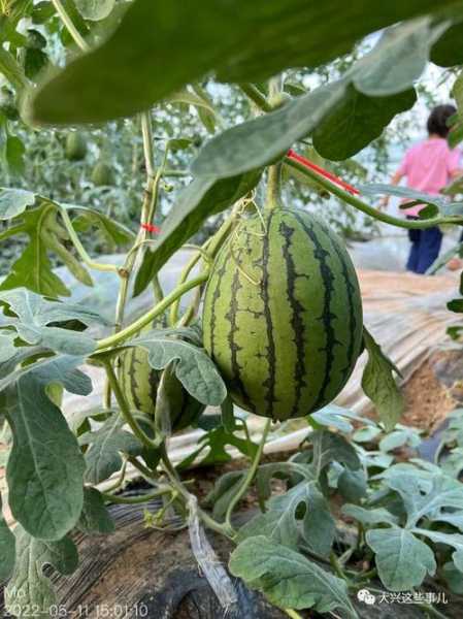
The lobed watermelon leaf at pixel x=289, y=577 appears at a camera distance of 873 millimeters.
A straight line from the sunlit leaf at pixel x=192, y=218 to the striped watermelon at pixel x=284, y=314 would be 264 millimeters long.
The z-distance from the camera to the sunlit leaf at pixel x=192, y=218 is 641 millimeters.
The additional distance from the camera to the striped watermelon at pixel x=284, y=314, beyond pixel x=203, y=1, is 422 millimeters.
